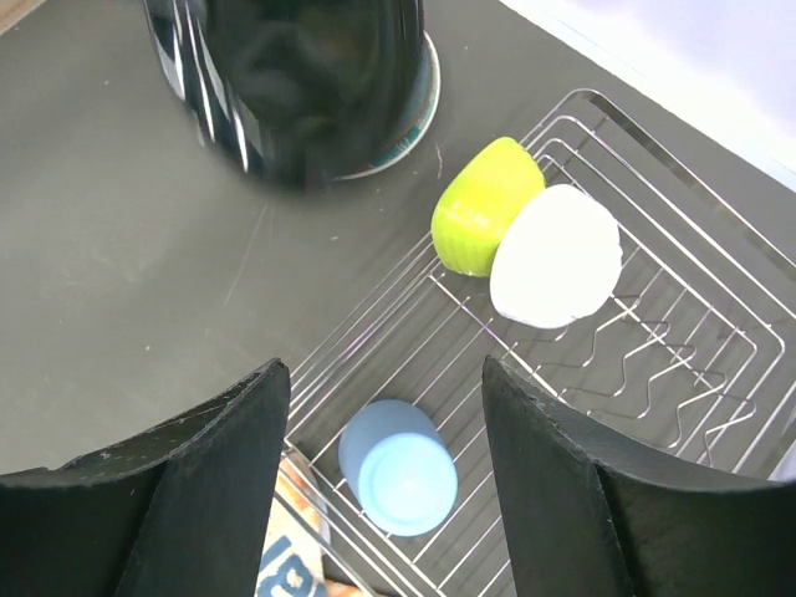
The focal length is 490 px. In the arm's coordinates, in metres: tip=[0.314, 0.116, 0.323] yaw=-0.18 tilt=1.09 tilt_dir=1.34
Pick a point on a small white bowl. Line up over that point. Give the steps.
Small white bowl: at (556, 268)
Going straight down, the gripper lands at: (356, 396)
Error right in the image ≈ 0.128 m
Error up in the image ≈ 0.082 m
Image right, in the arm's axes = (cos(yaw), sin(yaw)) = (cos(-0.18), sin(-0.18)) = (0.984, -0.179)
Image up, in the arm's axes = (-sin(yaw), cos(yaw)) = (0.179, 0.984)
Move = error right × image right + error up × image up = 0.128 × (0.984, -0.179) + 0.082 × (0.179, 0.984) = (0.141, 0.058) m
Target = tip + move = (0.314, 0.116) + (0.141, 0.058) = (0.455, 0.174) m
Distance to move = √(0.141² + 0.058²) = 0.152 m
Lined up already (within 0.02 m)? 0.152 ≥ 0.02, so no
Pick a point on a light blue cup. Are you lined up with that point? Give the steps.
Light blue cup: at (396, 463)
Going straight down, the gripper lands at: (356, 396)
Error right in the image ≈ 0.020 m
Error up in the image ≈ -0.044 m
Image right, in the arm's axes = (cos(yaw), sin(yaw)) = (cos(-0.18), sin(-0.18)) = (0.984, -0.179)
Image up, in the arm's axes = (-sin(yaw), cos(yaw)) = (0.179, 0.984)
Move = error right × image right + error up × image up = 0.020 × (0.984, -0.179) + (-0.044) × (0.179, 0.984) = (0.012, -0.047) m
Target = tip + move = (0.314, 0.116) + (0.012, -0.047) = (0.326, 0.069) m
Distance to move = √(0.012² + (-0.047)²) = 0.049 m
Lined up (within 0.02 m)? 0.049 ≥ 0.02, so no
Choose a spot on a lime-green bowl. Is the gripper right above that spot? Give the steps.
Lime-green bowl: at (495, 185)
Going straight down, the gripper lands at: (356, 396)
Error right in the image ≈ 0.088 m
Error up in the image ≈ 0.140 m
Image right, in the arm's axes = (cos(yaw), sin(yaw)) = (cos(-0.18), sin(-0.18)) = (0.984, -0.179)
Image up, in the arm's axes = (-sin(yaw), cos(yaw)) = (0.179, 0.984)
Move = error right × image right + error up × image up = 0.088 × (0.984, -0.179) + 0.140 × (0.179, 0.984) = (0.112, 0.122) m
Target = tip + move = (0.314, 0.116) + (0.112, 0.122) = (0.426, 0.238) m
Distance to move = √(0.112² + 0.122²) = 0.166 m
Lined up (within 0.02 m)? 0.166 ≥ 0.02, so no
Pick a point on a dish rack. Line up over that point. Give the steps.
Dish rack: at (684, 363)
Going straight down, the gripper lands at: (356, 396)
Error right in the image ≈ 0.320 m
Error up in the image ≈ 0.034 m
Image right, in the arm's axes = (cos(yaw), sin(yaw)) = (cos(-0.18), sin(-0.18)) = (0.984, -0.179)
Image up, in the arm's axes = (-sin(yaw), cos(yaw)) = (0.179, 0.984)
Move = error right × image right + error up × image up = 0.320 × (0.984, -0.179) + 0.034 × (0.179, 0.984) = (0.321, -0.024) m
Target = tip + move = (0.314, 0.116) + (0.321, -0.024) = (0.635, 0.092) m
Distance to move = √(0.321² + (-0.024)²) = 0.322 m
Lined up already (within 0.02 m)? 0.322 ≥ 0.02, so no
